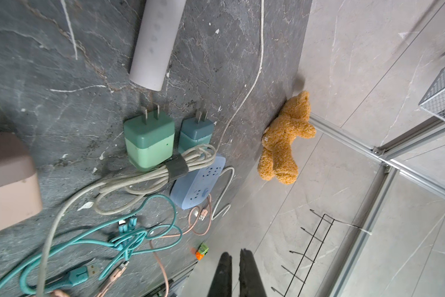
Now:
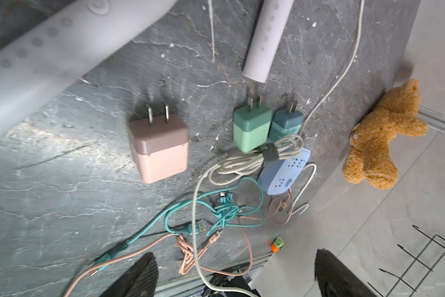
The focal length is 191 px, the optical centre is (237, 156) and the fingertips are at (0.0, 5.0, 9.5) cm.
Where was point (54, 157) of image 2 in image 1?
out of view
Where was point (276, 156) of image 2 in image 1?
[185, 169]
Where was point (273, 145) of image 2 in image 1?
[180, 158]
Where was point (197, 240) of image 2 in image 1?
[88, 287]
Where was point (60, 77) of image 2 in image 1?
out of view
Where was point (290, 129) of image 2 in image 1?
[200, 139]
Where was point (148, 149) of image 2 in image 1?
out of view
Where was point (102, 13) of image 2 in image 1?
out of view
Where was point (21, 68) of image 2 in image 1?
out of view
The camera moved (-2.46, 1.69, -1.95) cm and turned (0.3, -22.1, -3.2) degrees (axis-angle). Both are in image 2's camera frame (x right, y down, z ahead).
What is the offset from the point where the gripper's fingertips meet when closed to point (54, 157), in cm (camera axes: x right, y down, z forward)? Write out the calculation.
Match in image 1: out of view, so can't triangulate
Depth ≈ 13.1 cm
Right of the camera = (x - centre x) · depth / focal length = (54 - 237) · 13.1 / 191 = -12.6 cm
Down from the camera = (y - centre y) · depth / focal length = (157 - 156) · 13.1 / 191 = 0.1 cm
Offset = (right, down, depth) - fingertips = (-12.6, 0.1, 13.1) - (0.0, 5.0, 9.5) = (-12.6, -4.9, 3.6) cm
If I closed now, would that point be between the fingertips? no
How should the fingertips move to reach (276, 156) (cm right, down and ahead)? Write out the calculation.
Match in image 1: (185, 169)
Lens distortion: small
Corrected for the turn = (185, 169) rotated by (-0.3, 22.1, 3.2) degrees = (259, 169)
Shift in x = 259 - 276 = -17 px
Pixels from centre = 259 - 237 = 22 px
Depth = (focal length · move right - pixels from centre · move ahead) / shift = (191 · (-2.46) - 22 · (-1.95)) / (-17) = (-469.86 - (-42.9)) / (-17) = -426.96 / (-17) = 25.1 cm
Right of the camera = (x - centre x) · depth / focal length = (276 - 237) · 25.1 / 191 = 5.1 cm
Down from the camera = (y - centre y) · depth / focal length = (156 - 156) · 25.1 / 191 = 0.0 cm
Offset = (right, down, depth) - fingertips = (5.1, 0.0, 25.1) - (0.0, 5.0, 9.5) = (5.1, -5.0, 15.6) cm
If I closed now, would that point be between the fingertips? no
